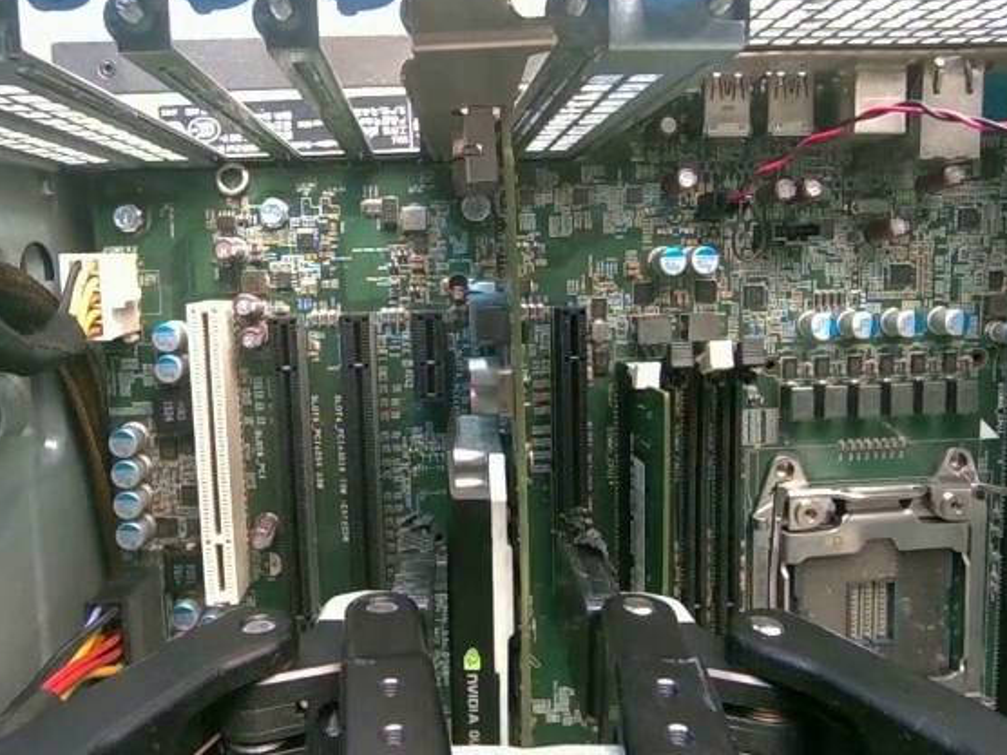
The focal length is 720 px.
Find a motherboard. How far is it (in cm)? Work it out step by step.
Location: (763, 397)
Opposite edges: (114, 466), (1006, 399)
Size in pixels = sqrt((1006 - 114)^2 + (466 - 399)^2) = 895 px
Real size: about 27.1 cm
Depth = focal length * real size / size in pixels = 720 * 27.1 / 895 = 21.8 cm
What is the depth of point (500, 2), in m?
0.097
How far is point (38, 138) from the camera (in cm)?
15.3
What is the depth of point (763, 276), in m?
0.214
